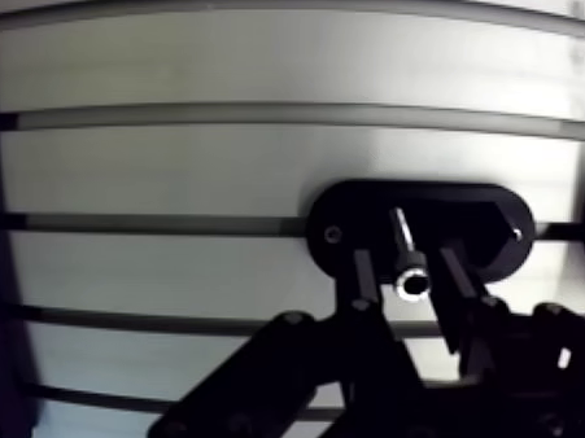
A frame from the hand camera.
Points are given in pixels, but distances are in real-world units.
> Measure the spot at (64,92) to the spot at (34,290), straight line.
4.0 inches
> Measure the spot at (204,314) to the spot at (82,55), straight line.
5.3 inches
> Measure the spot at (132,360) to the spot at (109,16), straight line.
6.6 inches
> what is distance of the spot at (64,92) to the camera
8.2 inches
